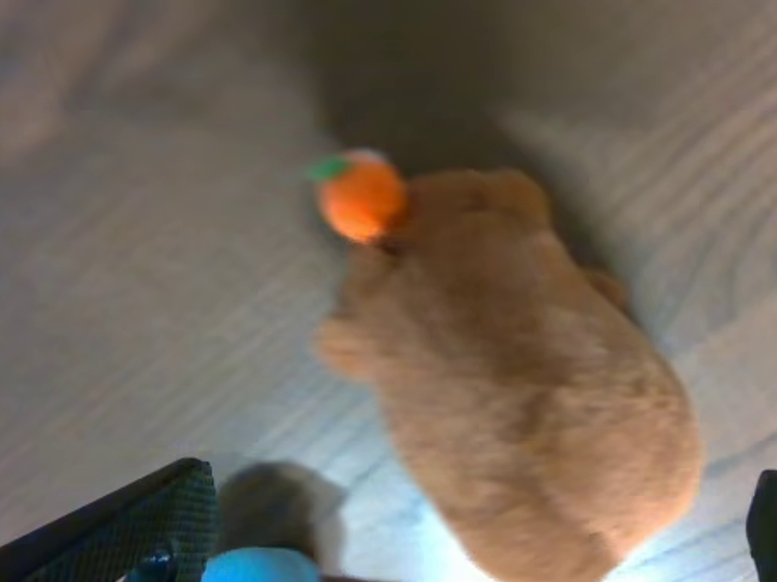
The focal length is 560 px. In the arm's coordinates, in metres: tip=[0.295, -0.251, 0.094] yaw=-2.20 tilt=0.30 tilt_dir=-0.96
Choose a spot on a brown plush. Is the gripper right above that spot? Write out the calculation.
Brown plush: pixel (541, 424)
Spot straight below the gripper: (462, 454)
Offset right in the image ≈ 0.016 m
Offset up in the image ≈ 0.008 m
Image right, in the arm's axes = (cos(yaw), sin(yaw)) = (cos(-2.20), sin(-2.20)) = (-0.589, -0.808)
Image up, in the arm's axes = (-sin(yaw), cos(yaw)) = (0.808, -0.589)
Move = offset right × image right + offset up × image up = 0.016 × (-0.589, -0.808) + 0.008 × (0.808, -0.589) = (-0.003, -0.018) m
Goal = tip + move = (0.295, -0.251) + (-0.003, -0.018) = (0.292, -0.269) m
Distance to move = √((-0.003)² + (-0.018)²) = 0.018 m
Lined up (within 0.02 m)? 0.018 < 0.02, so yes
